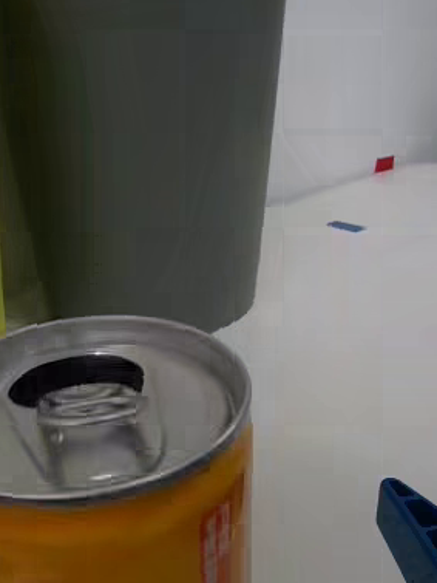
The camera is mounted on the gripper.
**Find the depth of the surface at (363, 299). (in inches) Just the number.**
18.0

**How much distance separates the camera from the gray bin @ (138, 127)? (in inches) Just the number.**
13.2

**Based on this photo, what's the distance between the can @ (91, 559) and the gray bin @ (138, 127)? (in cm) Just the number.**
29.2

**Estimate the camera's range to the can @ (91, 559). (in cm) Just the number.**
7.2

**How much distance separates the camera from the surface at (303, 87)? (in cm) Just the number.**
68.2

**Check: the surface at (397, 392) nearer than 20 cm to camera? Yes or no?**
No

